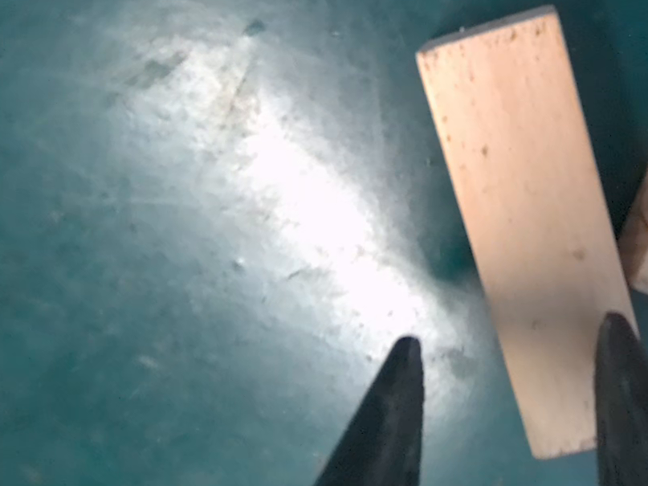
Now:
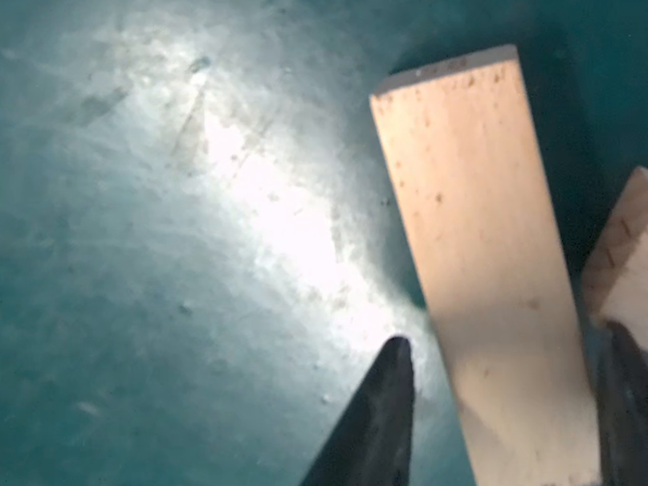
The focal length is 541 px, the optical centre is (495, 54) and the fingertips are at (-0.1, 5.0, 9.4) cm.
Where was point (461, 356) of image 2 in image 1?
[508, 307]
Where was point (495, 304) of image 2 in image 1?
[541, 255]
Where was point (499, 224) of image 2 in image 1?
[544, 175]
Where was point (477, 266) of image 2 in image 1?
[523, 217]
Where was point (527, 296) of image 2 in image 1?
[573, 246]
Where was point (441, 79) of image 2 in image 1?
[484, 34]
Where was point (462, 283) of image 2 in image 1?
[509, 234]
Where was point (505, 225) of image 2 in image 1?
[549, 176]
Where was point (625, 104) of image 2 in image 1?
out of view
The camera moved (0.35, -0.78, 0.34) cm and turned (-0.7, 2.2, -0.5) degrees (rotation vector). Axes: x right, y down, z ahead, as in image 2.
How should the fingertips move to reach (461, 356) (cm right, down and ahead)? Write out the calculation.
Match in image 1: (508, 307)
Lens distortion: small
With the camera's turn undone = (508, 307) rotated by (0.7, -2.2, 0.5) degrees = (485, 299)
Shift in y = 299 - 356 = -57 px
Pixels from centre = 299 - 54 = 245 px
Depth = (focal length · move down - pixels from centre · move ahead) / shift = (541 · (-0.78) - 245 · 0.34) / (-57) = (-421.98 - 83.3) / (-57) = -505.28 / (-57) = 8.9 cm
Right of the camera ≈ -0.6 cm
Down from the camera ≈ 4.6 cm
From the fingertips = (right, down, depth) - fingertips = (-0.6, 4.6, 8.9) - (-0.1, 5.0, 9.4) = (-0.5, -0.4, -0.5) cm
Between the fingers? yes
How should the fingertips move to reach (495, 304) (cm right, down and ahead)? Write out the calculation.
Match in image 1: (541, 255)
Lens distortion: small
With the camera's turn undone = (541, 255) rotated by (0.7, -2.2, 0.5) degrees = (518, 247)
Shift in y = 247 - 304 = -57 px
Pixels from centre = 247 - 54 = 193 px
Depth = (focal length · move down - pixels from centre · move ahead) / shift = (541 · (-0.78) - 193 · 0.34) / (-57) = (-421.98 - 65.62) / (-57) = -487.6 / (-57) = 8.6 cm
Right of the camera ≈ 0.0 cm
Down from the camera ≈ 3.7 cm
From the fingertips = (right, down, depth) - fingertips = (0.0, 3.7, 8.6) - (-0.1, 5.0, 9.4) = (0.1, -1.3, -0.8) cm
Between the fingers? maybe
